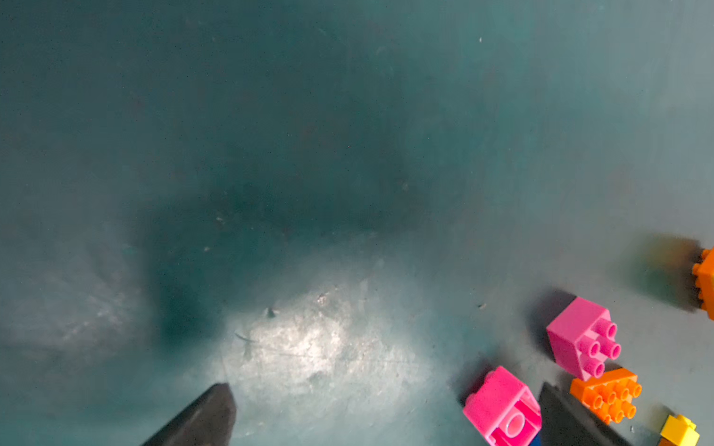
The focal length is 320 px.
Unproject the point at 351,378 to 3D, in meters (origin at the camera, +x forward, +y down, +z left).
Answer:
(0.136, 0.062, 0.002)

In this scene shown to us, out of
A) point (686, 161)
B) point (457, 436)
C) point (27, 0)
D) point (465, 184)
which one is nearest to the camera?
point (27, 0)

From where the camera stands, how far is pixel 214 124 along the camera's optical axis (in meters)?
0.105

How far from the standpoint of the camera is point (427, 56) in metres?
0.125

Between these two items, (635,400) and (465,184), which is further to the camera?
(635,400)

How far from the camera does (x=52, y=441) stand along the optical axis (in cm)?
10.5

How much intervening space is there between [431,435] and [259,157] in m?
0.149

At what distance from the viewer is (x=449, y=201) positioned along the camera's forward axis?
140mm

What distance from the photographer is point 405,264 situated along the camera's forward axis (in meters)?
0.137

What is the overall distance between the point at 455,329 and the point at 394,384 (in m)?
0.038

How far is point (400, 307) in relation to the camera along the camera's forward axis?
13.9 centimetres

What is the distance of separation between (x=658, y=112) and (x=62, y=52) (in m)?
0.283

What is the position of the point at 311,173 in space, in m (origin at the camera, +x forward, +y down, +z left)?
(0.117, -0.017, 0.016)

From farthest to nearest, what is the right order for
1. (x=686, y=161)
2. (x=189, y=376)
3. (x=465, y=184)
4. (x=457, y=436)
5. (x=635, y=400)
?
(x=635, y=400) > (x=686, y=161) > (x=457, y=436) > (x=465, y=184) > (x=189, y=376)

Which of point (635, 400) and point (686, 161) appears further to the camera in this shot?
point (635, 400)

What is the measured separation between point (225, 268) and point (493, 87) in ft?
0.429

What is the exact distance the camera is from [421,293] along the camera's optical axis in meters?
0.142

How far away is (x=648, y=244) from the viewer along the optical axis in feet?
0.659

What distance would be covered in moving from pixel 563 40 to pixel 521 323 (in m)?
0.139

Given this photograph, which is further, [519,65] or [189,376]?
[519,65]

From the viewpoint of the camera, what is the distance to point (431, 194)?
0.445 feet

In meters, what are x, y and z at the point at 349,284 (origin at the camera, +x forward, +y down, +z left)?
(0.129, 0.023, 0.003)
